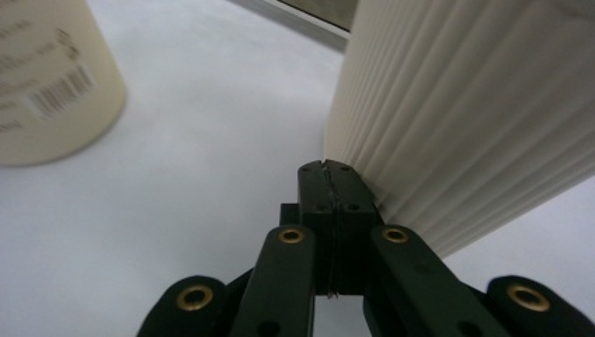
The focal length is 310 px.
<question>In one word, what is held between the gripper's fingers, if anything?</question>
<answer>Nothing</answer>
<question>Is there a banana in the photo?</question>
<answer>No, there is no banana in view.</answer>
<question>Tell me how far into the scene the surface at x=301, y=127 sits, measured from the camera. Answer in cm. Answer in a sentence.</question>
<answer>Measured from the camera, the surface at x=301, y=127 is 17.0 centimeters away.</answer>
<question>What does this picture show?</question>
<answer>A closed black gripper is beside a ribbed off-white object on a white surface, with a cream-colored container bearing a barcode at the upper left.</answer>
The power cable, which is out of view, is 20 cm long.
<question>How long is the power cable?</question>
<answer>20 cm</answer>
